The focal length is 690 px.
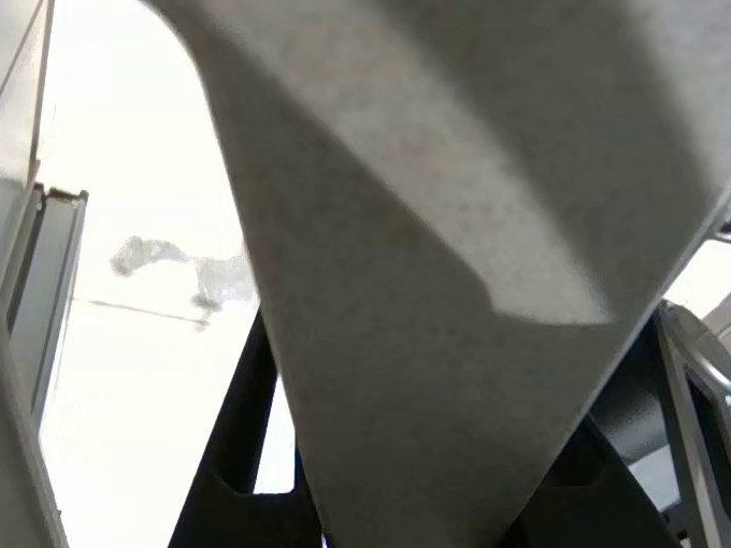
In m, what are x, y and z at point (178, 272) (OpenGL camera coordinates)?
(-0.318, 0.002, -1.152)

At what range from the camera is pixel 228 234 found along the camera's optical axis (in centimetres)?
110.5

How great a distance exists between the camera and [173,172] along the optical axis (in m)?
1.024

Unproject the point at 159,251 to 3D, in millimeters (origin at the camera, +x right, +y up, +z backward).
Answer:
(-342, 36, -1122)

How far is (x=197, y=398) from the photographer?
1370mm

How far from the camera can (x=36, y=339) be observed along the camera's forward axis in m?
0.831

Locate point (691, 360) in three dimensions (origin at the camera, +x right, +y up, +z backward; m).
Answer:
(0.289, -0.078, -0.636)

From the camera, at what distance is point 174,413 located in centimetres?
140.0

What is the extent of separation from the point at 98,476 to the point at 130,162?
879mm

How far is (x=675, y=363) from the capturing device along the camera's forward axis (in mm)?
614

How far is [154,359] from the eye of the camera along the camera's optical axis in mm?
1294

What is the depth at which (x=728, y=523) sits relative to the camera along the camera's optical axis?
0.523 metres

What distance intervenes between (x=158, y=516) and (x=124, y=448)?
0.935 feet

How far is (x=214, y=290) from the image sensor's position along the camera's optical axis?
118.0 centimetres
